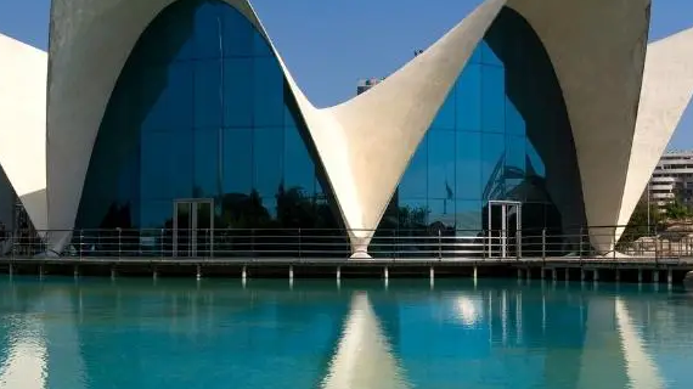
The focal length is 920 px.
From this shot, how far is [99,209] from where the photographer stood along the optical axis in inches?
1079

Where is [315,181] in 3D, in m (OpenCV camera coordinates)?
(-0.86, -0.36, 25.39)

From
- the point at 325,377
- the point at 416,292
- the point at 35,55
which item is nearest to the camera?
the point at 325,377

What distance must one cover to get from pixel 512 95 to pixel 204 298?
1290 cm

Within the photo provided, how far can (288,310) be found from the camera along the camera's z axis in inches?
639

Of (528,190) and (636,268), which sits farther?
(528,190)

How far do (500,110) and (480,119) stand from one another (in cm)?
81

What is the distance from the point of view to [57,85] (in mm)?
25581

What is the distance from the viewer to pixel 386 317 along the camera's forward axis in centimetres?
1533

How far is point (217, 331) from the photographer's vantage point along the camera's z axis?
13236 mm

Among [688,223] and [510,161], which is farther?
[688,223]

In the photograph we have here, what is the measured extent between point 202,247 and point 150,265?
184 cm

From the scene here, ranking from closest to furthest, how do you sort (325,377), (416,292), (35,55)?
1. (325,377)
2. (416,292)
3. (35,55)

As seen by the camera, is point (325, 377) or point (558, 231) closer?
point (325, 377)

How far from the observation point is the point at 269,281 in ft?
75.9

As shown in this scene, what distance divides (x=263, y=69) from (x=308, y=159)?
9.44ft

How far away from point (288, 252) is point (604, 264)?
827cm

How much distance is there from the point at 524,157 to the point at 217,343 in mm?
17509

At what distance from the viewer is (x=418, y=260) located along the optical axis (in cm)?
2387

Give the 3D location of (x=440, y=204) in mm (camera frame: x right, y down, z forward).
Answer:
(2658, 286, 26206)

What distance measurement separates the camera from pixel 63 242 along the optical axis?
89.0 ft

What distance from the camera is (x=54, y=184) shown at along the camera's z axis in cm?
2660

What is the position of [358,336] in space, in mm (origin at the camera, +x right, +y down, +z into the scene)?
(155, 1963, 12891)
